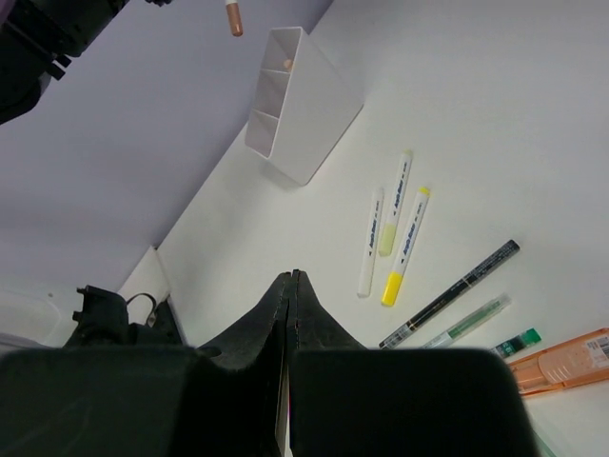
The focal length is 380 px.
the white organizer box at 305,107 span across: 14.0 centimeters
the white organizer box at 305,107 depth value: 46.3 centimeters
